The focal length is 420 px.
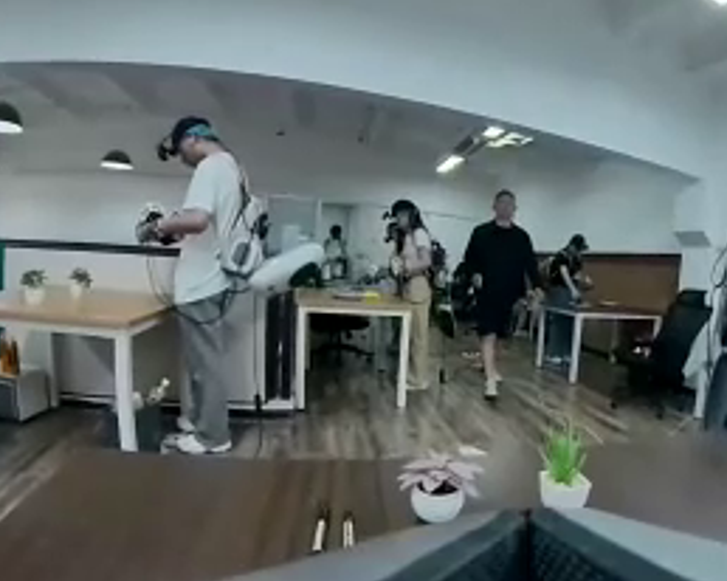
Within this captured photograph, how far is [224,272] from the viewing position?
202.7 cm

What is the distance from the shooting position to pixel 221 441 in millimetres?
2217

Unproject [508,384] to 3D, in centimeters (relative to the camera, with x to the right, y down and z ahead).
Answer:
(123.1, 84.2, 352.1)

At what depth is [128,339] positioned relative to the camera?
1.733 metres

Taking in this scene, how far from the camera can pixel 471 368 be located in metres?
4.040

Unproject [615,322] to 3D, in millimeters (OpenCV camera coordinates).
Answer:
(2474, 333, 3714)

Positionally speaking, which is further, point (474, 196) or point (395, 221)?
point (474, 196)

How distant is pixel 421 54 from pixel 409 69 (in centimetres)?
13.1

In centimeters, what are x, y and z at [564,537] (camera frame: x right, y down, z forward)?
(4.3, 5.8, 8.2)

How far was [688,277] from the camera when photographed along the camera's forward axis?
2970 mm

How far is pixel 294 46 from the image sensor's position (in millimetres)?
2564

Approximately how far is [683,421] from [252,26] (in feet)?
13.108

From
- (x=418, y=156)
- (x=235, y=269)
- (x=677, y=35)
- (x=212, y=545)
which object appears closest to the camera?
(x=212, y=545)

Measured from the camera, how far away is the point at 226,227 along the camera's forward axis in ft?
6.516

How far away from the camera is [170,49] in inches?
98.61

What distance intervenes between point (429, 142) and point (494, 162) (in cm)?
85.6

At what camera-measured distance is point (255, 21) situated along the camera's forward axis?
2524 millimetres

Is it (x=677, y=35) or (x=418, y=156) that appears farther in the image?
(x=418, y=156)

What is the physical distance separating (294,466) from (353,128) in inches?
192.91

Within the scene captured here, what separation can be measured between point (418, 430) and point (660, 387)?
213.6cm

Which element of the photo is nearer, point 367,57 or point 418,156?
point 367,57

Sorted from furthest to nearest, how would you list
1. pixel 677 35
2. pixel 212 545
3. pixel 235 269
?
pixel 677 35
pixel 235 269
pixel 212 545

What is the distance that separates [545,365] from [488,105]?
9.120 ft
